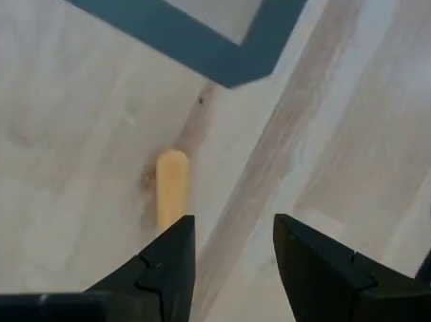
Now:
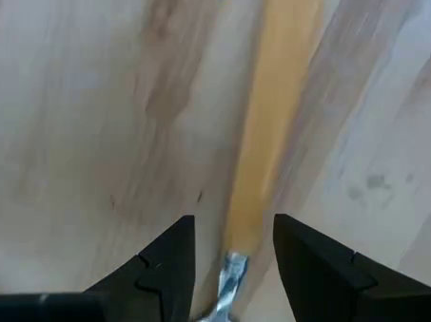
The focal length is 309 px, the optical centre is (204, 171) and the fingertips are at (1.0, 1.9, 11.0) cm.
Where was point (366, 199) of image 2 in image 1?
[270, 271]
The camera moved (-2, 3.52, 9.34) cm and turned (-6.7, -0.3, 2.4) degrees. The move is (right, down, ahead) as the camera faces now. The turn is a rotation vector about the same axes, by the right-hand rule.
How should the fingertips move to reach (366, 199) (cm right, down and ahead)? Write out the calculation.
Match in image 1: (270, 271)
Lens distortion: small
With the camera's turn undone = (270, 271) rotated by (6.7, 0.3, -2.4) degrees = (273, 230)
Parallax in x = 273 − 366 = -93 px
Pixels from centre = 273 − 204 = 69 px
Depth = (focal length × move right − pixels from centre × move ahead) / parallax = (309 × (-2) − 69 × 9.34) / (-93) = (-618 − 644.46) / (-93) = -1262.46 / (-93) = 13.6 cm
Right of the camera = (x − centre x) × depth / focal length = (366 − 204) × 13.6 / 309 = 7.1 cm
Down from the camera = (y − centre y) × depth / focal length = (199 − 171) × 13.6 / 309 = 1.2 cm
From the fingertips = (right, down, depth) − fingertips = (7.1, 1.2, 13.6) − (1.0, 1.9, 11.0) = (6.1, -0.7, 2.6) cm
Between the fingers? no
